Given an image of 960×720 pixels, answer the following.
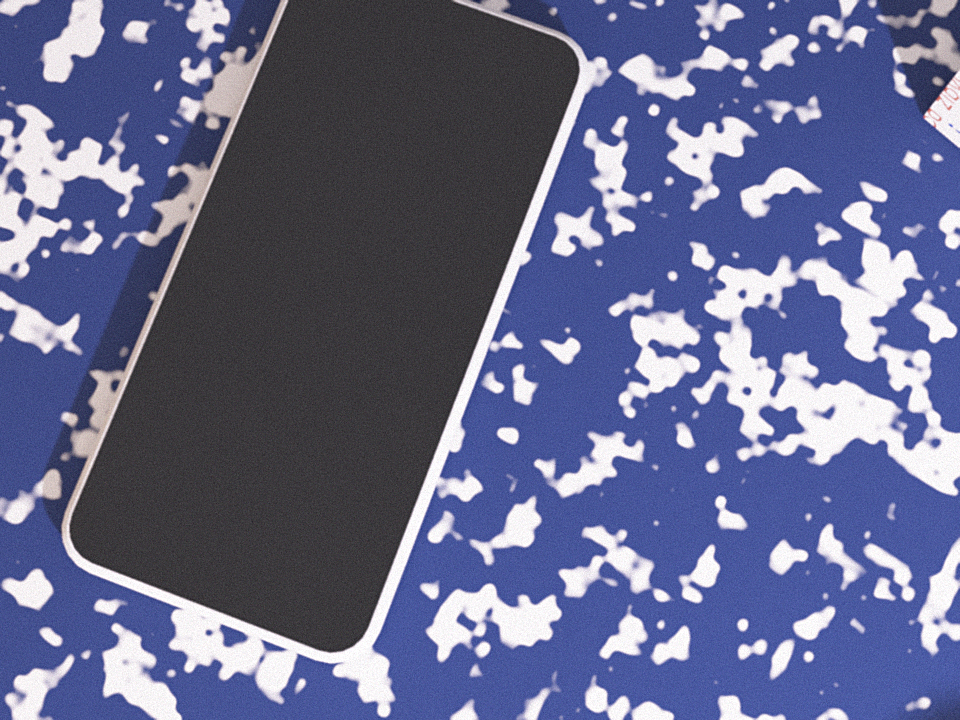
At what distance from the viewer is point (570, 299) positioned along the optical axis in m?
0.372

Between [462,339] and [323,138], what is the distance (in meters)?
0.058

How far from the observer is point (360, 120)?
37.2 centimetres

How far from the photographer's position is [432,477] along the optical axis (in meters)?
0.357

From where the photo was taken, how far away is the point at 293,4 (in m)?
0.377

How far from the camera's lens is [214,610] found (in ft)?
1.153

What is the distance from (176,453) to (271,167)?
0.070 metres

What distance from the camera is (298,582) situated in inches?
13.87

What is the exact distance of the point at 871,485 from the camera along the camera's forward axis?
0.363 meters

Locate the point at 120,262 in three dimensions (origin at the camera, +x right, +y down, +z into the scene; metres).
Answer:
(-0.085, -0.023, 0.375)

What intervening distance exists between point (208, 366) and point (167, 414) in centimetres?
1.4

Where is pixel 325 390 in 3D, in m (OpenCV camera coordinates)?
(-0.035, 0.007, 0.360)

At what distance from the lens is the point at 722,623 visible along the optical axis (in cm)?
35.7

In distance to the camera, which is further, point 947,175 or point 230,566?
point 947,175

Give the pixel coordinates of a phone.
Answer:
(327,317)

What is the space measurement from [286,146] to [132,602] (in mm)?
111
